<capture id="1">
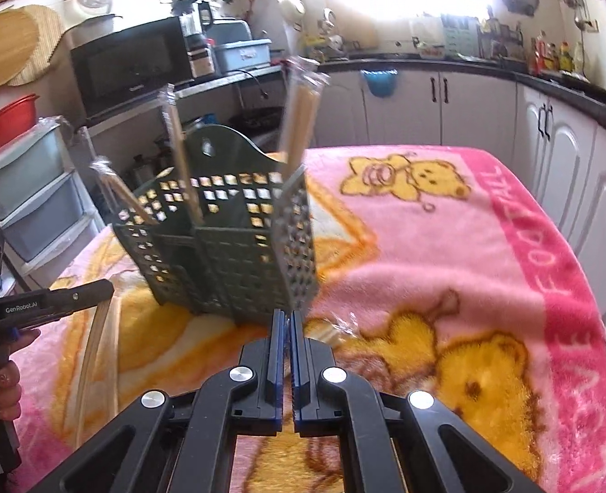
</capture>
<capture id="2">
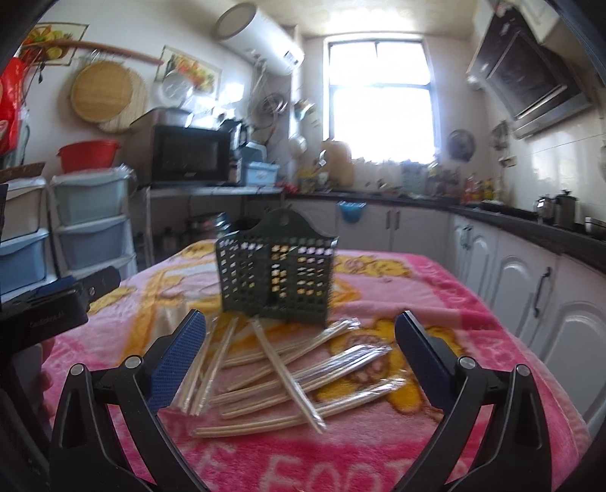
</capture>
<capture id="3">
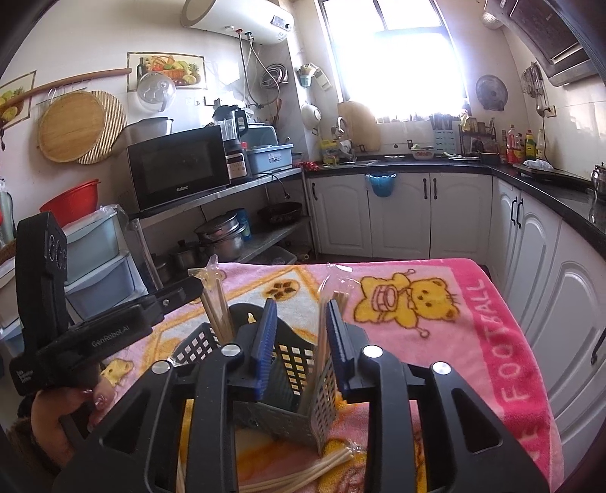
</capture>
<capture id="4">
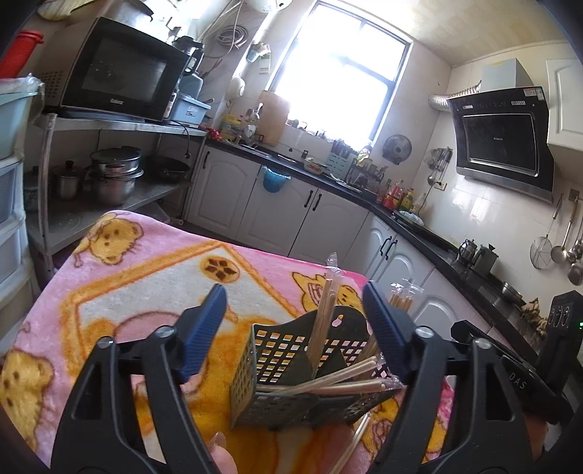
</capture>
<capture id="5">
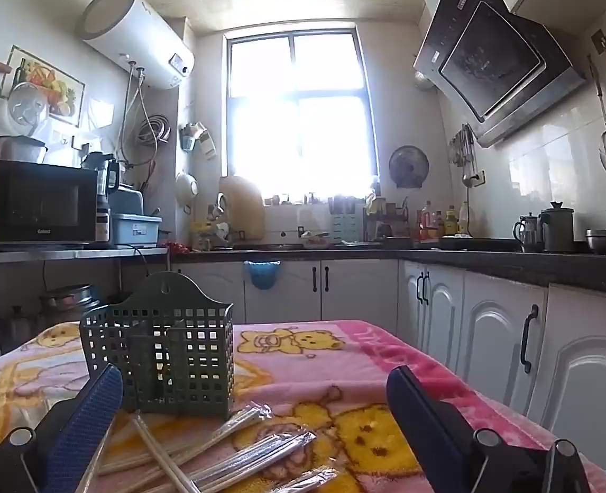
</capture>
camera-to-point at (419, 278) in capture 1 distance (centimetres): 24.3
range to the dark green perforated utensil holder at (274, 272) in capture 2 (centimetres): 33.2
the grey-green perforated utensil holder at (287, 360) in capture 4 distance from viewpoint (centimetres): 23.3
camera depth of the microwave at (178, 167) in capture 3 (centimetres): 75.6
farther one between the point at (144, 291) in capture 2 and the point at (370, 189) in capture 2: point at (370, 189) in capture 2
